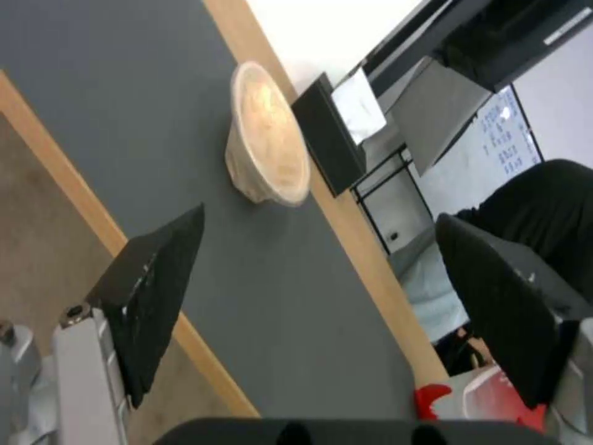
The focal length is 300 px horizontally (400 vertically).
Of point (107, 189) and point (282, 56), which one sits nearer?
point (107, 189)

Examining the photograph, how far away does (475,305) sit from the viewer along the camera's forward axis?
10.2 cm

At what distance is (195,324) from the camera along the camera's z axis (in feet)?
0.922

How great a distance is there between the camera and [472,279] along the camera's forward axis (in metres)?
0.103

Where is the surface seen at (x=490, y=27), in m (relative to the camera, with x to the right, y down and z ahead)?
(0.502, -0.380, 0.766)

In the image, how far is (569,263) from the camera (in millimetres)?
1098

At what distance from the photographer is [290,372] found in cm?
36.3

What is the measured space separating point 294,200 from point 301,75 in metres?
0.518

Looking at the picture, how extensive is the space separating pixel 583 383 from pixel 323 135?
649 millimetres

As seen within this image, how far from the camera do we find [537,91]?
2.363 metres

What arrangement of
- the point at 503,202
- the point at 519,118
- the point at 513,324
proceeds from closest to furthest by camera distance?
the point at 513,324, the point at 503,202, the point at 519,118

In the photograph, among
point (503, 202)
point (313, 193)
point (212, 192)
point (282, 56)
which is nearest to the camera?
point (212, 192)

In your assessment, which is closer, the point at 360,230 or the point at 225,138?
the point at 225,138

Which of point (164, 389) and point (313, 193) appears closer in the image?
point (313, 193)

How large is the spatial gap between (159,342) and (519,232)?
1456mm

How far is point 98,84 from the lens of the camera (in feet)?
0.948

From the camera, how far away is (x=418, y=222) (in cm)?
303.2

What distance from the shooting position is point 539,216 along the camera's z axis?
116.9 centimetres

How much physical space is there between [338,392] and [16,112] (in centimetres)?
42.5

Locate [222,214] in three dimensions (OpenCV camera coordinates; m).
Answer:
(-0.091, -0.009, 0.368)

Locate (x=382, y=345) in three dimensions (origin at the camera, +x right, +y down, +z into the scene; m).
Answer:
(0.185, 0.194, 0.636)

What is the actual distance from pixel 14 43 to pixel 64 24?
2.20 inches

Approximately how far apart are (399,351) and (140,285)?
2.364 feet
